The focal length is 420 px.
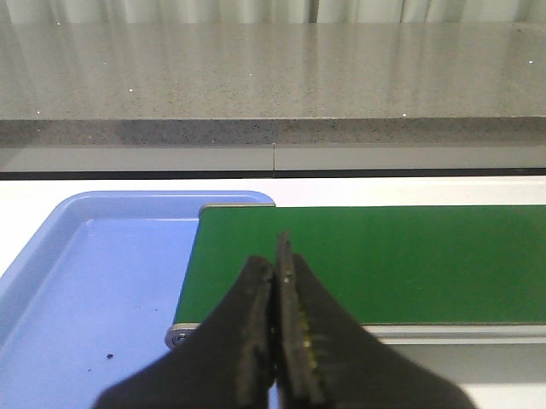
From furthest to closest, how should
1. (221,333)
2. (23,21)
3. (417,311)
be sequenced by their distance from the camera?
(23,21) > (417,311) > (221,333)

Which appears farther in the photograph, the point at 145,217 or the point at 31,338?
the point at 145,217

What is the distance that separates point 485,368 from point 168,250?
330mm

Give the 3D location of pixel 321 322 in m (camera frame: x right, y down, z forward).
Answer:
(0.009, 0.026, 0.079)

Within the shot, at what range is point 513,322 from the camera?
309 millimetres

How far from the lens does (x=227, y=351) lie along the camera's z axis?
71mm

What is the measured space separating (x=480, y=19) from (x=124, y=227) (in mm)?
1026

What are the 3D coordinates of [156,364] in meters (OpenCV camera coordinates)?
(-0.019, 0.029, 0.068)

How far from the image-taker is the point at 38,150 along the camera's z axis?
1.938ft

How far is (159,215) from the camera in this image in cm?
52.3

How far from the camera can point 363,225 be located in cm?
40.7

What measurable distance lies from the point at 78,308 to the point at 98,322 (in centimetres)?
3.1

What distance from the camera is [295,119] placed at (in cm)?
56.5

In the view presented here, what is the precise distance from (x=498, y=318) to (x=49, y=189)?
1.839 feet

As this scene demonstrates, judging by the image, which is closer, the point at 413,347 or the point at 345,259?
the point at 413,347

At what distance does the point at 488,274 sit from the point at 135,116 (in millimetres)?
460

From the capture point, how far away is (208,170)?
0.613 m

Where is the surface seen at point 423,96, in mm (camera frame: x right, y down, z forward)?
(222, -132, 625)

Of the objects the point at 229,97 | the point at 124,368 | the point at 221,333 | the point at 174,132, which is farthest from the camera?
the point at 229,97

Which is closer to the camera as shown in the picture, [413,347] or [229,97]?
[413,347]

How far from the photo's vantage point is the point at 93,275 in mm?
444

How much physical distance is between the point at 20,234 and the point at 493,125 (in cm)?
62.0

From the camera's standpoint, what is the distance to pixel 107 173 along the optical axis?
2.017 ft
